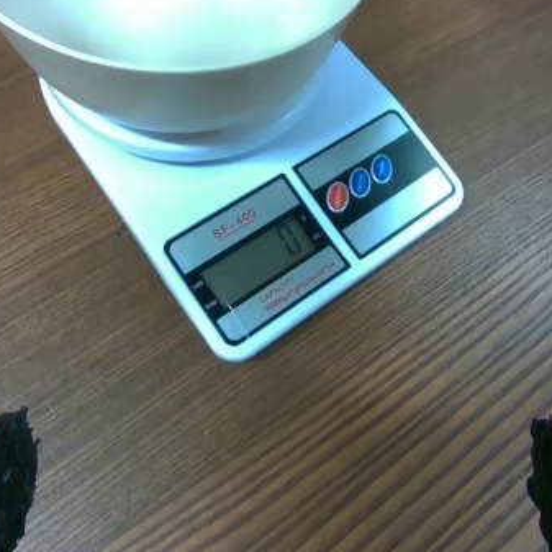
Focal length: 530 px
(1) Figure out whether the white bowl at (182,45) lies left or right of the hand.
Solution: Left
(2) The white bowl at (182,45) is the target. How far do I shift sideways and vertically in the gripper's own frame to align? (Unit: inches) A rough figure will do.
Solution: Left by 2 in, then up by 2 in
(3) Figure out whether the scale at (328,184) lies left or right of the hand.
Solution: Right
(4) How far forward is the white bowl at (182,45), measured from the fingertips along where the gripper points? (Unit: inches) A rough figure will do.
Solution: About 8 in
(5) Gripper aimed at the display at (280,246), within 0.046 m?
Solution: Yes
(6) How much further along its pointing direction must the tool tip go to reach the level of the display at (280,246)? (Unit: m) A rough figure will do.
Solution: About 0.15 m
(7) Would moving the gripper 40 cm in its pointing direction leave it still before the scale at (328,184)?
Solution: No
